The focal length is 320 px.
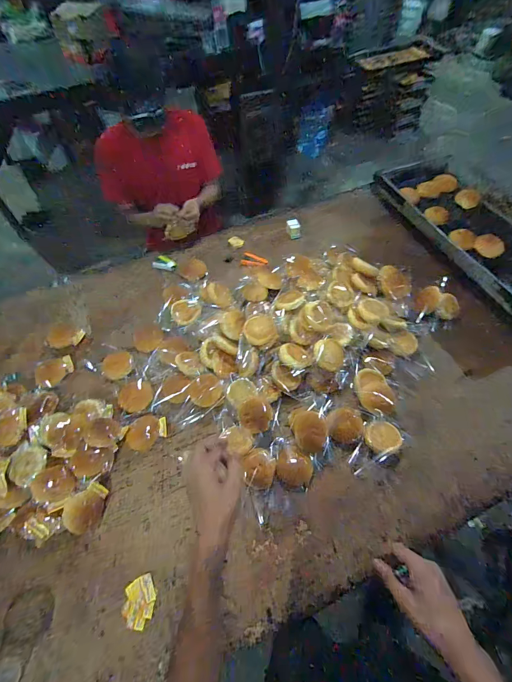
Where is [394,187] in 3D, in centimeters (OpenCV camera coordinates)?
(58.1, -64.4, 134.6)

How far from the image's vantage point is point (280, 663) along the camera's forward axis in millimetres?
624

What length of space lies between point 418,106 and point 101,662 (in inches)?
76.72

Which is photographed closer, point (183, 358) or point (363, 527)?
point (363, 527)

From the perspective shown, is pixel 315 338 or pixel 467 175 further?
pixel 467 175

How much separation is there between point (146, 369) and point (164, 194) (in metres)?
0.76

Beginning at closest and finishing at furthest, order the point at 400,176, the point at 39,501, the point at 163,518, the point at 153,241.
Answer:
the point at 39,501 < the point at 163,518 < the point at 153,241 < the point at 400,176

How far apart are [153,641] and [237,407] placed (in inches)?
20.06

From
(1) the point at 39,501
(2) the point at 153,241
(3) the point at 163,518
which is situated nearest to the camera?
(1) the point at 39,501

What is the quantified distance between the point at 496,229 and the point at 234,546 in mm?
1406

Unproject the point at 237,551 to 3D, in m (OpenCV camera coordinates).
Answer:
(-0.042, 0.481, 0.734)

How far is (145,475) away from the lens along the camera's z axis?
84.7 centimetres

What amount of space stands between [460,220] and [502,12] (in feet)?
2.14

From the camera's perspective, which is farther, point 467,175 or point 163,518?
point 467,175

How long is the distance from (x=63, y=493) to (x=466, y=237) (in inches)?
62.74

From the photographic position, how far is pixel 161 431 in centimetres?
88.1

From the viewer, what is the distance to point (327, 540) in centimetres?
75.4

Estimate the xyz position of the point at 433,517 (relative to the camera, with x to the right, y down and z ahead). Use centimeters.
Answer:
(42.9, 42.7, 77.8)

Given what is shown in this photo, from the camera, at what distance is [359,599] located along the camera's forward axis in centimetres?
68.6

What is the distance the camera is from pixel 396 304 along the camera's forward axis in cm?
100.1

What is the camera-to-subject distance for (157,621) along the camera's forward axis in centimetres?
67.7

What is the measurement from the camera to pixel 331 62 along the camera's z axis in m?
1.29

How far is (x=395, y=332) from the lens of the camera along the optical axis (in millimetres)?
958
